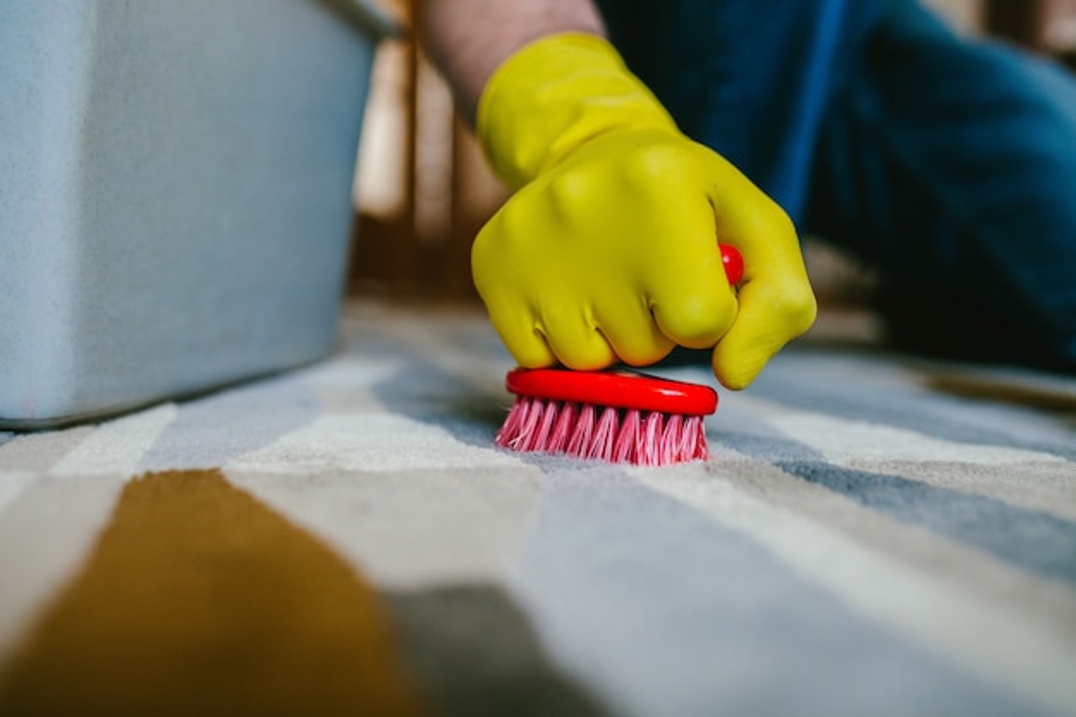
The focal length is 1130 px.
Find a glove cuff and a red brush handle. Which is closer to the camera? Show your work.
Glove cuff: pixel (559, 104), depth ≈ 55.1 cm
Red brush handle: pixel (614, 391), depth ≈ 45.9 cm
Compare the depths: 45.9 < 55.1
Answer: red brush handle
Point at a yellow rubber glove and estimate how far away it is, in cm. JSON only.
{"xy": [623, 226], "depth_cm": 46.1}
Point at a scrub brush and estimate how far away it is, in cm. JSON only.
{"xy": [611, 411], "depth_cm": 46.3}
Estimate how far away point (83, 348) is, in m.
0.505
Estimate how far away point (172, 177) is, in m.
0.550
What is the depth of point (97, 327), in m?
0.511
